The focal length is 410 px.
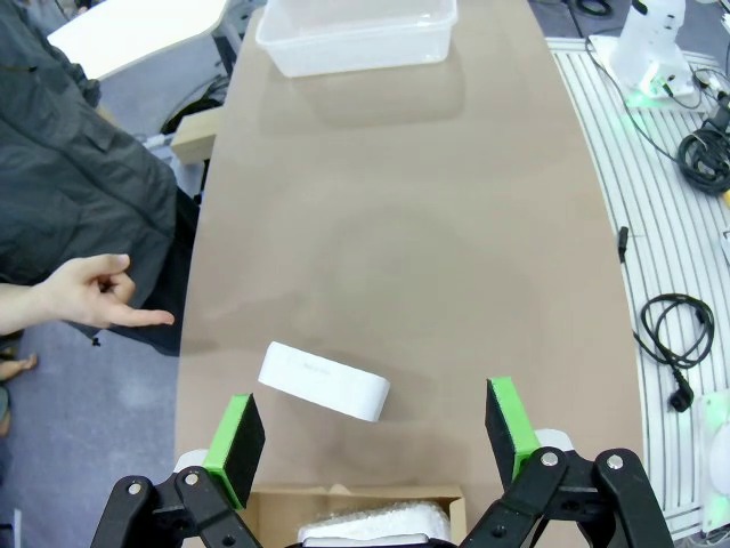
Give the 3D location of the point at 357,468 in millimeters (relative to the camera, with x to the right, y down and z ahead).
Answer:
(-12, 218, 448)

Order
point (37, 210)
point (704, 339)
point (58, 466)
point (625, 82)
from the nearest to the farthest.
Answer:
1. point (37, 210)
2. point (704, 339)
3. point (625, 82)
4. point (58, 466)

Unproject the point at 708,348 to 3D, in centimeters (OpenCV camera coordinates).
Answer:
(55.6, 11.1, 50.5)

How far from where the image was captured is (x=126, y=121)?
83.53 inches

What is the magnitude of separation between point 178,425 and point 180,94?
2.219 meters

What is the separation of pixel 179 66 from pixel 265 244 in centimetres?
232.6

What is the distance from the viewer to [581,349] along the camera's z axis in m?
0.450

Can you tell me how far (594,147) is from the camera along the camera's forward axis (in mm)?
689

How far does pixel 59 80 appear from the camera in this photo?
0.458 metres

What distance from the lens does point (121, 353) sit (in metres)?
1.623

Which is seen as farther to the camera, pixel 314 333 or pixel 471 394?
pixel 314 333

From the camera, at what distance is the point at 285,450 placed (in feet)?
1.533

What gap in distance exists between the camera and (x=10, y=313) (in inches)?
14.31

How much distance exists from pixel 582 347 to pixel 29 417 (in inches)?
97.07

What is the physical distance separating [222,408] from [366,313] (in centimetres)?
22.4

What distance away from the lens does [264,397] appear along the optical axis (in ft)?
1.619

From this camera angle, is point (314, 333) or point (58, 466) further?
point (58, 466)

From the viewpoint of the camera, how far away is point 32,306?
35.9cm

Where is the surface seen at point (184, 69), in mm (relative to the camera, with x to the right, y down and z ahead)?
(-1144, -1316, 2172)

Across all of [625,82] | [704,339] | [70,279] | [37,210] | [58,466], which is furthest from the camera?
[58,466]

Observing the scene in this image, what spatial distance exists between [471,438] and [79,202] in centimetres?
63.2

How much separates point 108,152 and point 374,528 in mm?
656

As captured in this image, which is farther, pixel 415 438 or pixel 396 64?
pixel 396 64
